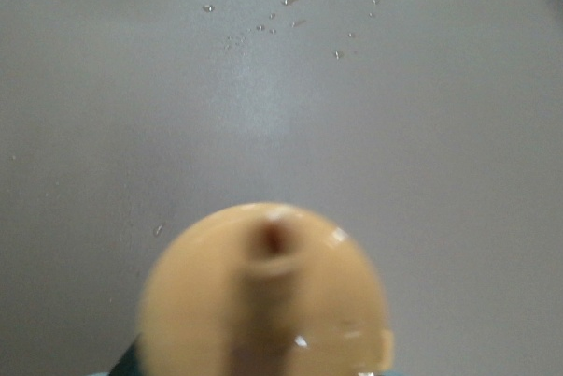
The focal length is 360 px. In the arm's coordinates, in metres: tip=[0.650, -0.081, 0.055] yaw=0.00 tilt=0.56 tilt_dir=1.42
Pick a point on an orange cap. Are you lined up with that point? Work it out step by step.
Orange cap: at (264, 310)
Spot straight below the gripper: (247, 340)
Offset right in the picture ≈ 0.007 m
Offset up in the picture ≈ 0.010 m
Picture right, in the arm's axes = (cos(yaw), sin(yaw)) = (cos(0.00), sin(0.00)) = (1.000, 0.000)
Picture up, in the arm's axes = (-sin(yaw), cos(yaw)) = (0.000, 1.000)
Move = offset right × picture right + offset up × picture up = 0.007 × (1.000, 0.000) + 0.010 × (0.000, 1.000) = (0.007, 0.010) m
Target = tip + move = (0.650, -0.081) + (0.007, 0.010) = (0.657, -0.071) m
Length of the move = √(0.007² + 0.010²) = 0.012 m
Lined up (within 0.02 m)? 0.012 < 0.02, so yes
